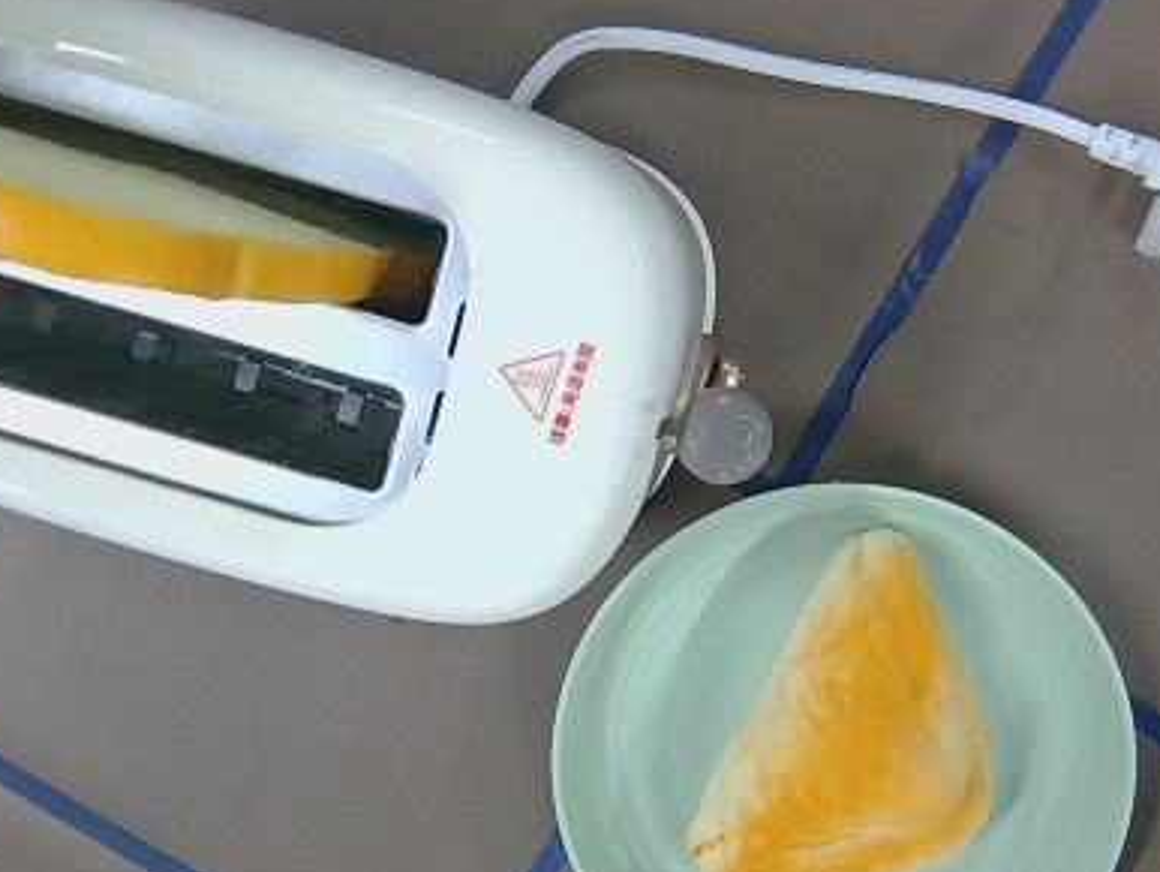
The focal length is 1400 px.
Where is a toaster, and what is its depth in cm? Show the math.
Position in the image: (440, 452)
Opposite edges: (192, 564), (341, 50)
Span in the image = √((341 - 192)² + (564 - 50)²) = 535 px
Real span ≈ 12.9 cm
Distance = focal length × real span / span in the image = 1400 × 12.9 / 535 = 33.8 cm
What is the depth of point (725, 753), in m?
0.47
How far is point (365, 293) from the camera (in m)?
0.34
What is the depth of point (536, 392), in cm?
32.9
